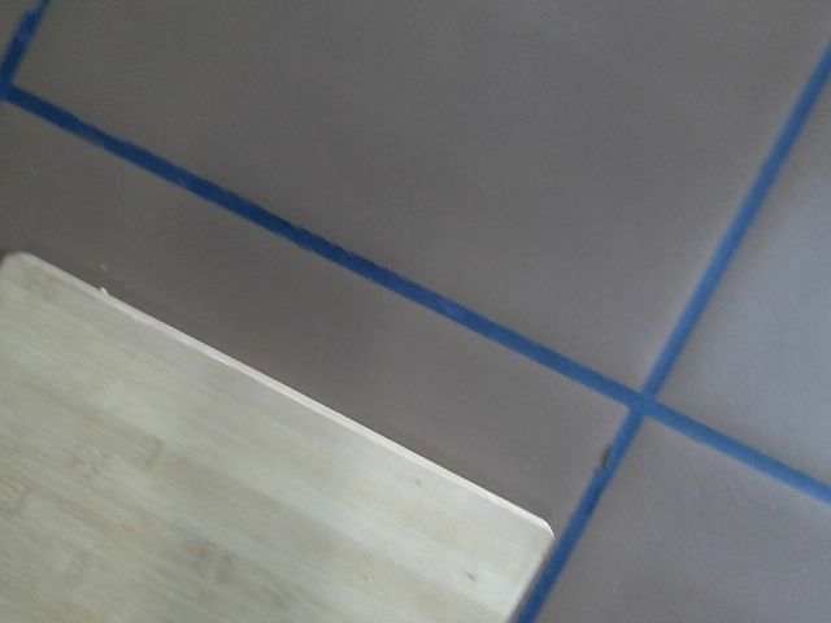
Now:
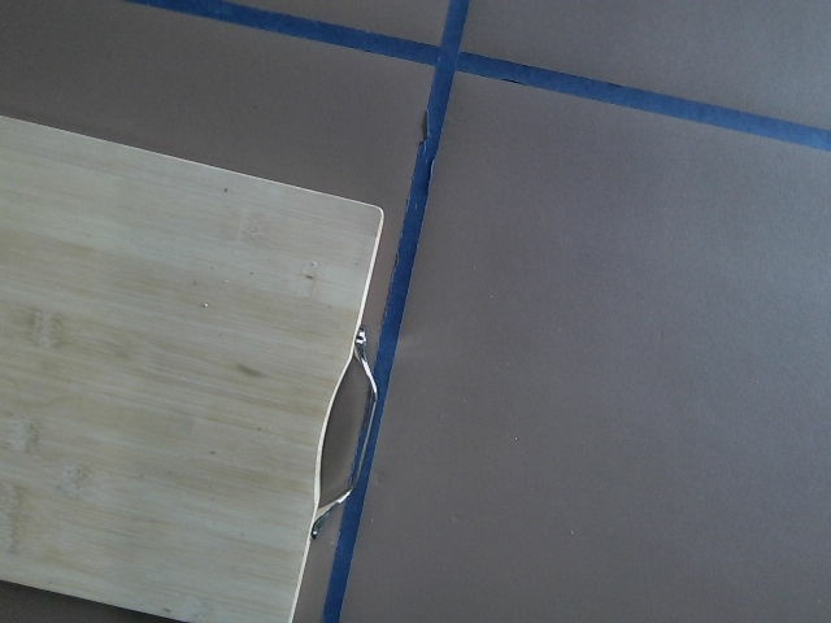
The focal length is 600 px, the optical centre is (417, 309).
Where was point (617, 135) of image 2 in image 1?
[773, 509]
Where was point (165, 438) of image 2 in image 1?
out of view
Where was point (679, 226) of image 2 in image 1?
[805, 601]
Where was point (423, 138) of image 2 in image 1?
[602, 468]
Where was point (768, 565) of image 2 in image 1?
out of view
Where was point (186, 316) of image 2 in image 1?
[348, 584]
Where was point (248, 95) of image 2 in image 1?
[456, 391]
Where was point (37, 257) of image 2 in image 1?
[226, 497]
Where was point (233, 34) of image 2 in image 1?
[457, 333]
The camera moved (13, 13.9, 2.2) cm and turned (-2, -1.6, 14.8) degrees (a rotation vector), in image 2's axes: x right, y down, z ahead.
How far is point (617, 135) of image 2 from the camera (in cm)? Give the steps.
In image 1: (773, 509)
Lens distortion: small
With the camera's turn undone = (773, 509) rotated by (2, 1.6, -14.8) degrees = (830, 389)
Parallax in y = 389 - 135 = 254 px
Pixels from centre = 389 - 309 = 80 px
Depth = (focal length * move down - pixels from centre * move ahead) / parallax = (600 * 13.9 - 80 * 2.2) / 254 = (8340 - 176) / 254 = 8164 / 254 = 32.1 cm
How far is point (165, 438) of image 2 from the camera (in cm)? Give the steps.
In image 1: out of view, so can't triangulate
Depth: about 31.6 cm
